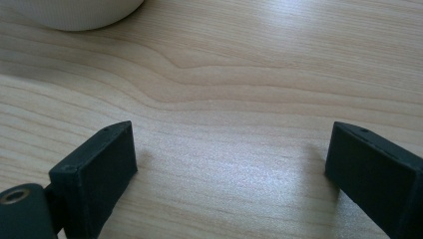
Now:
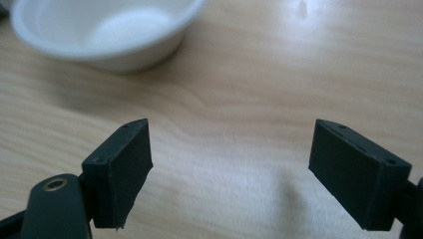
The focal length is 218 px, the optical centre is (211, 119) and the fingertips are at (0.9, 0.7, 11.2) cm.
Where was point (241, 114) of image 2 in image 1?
[217, 76]
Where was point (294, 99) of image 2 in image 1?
[278, 58]
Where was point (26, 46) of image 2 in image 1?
out of view
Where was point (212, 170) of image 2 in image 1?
[183, 140]
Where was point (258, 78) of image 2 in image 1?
[237, 36]
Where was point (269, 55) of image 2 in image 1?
[250, 12]
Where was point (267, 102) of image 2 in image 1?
[247, 62]
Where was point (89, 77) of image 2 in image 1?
[34, 37]
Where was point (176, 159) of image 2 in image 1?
[138, 129]
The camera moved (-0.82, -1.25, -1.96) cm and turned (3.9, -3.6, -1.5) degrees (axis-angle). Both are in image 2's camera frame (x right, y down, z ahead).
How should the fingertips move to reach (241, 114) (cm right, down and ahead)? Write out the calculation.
In image 1: (217, 76)
Lens distortion: small
Corrected for the turn = (217, 76) rotated by (-3.9, 3.6, 1.5) degrees = (232, 91)
Shift in y = 91 - 114 = -23 px
Pixels from centre = 91 - 119 = -28 px
Depth = (focal length * move down - pixels from centre * move ahead) / shift = (218 * (-1.25) - (-28) * (-1.96)) / (-23) = (-272.5 - 54.88) / (-23) = -327.38 / (-23) = 14.2 cm
Right of the camera = (x - centre x) * depth / focal length = (241 - 211) * 14.2 / 218 = 2.0 cm
Down from the camera = (y - centre y) * depth / focal length = (114 - 119) * 14.2 / 218 = -0.3 cm
Offset = (right, down, depth) - fingertips = (2.0, -0.3, 14.2) - (0.9, 0.7, 11.2) = (1.1, -1.0, 3.0) cm
Between the fingers? no
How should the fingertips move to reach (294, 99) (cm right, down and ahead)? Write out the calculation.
In image 1: (278, 58)
Lens distortion: small
Corrected for the turn = (278, 58) rotated by (-3.9, 3.6, 1.5) degrees = (293, 75)
Shift in y = 75 - 99 = -24 px
Pixels from centre = 75 - 119 = -44 px
Depth = (focal length * move down - pixels from centre * move ahead) / shift = (218 * (-1.25) - (-44) * (-1.96)) / (-24) = (-272.5 - 86.24) / (-24) = -358.74 / (-24) = 14.9 cm
Right of the camera = (x - centre x) * depth / focal length = (294 - 211) * 14.9 / 218 = 5.7 cm
Down from the camera = (y - centre y) * depth / focal length = (99 - 119) * 14.9 / 218 = -1.4 cm
Offset = (right, down, depth) - fingertips = (5.7, -1.4, 14.9) - (0.9, 0.7, 11.2) = (4.8, -2.1, 3.7) cm
Between the fingers? no
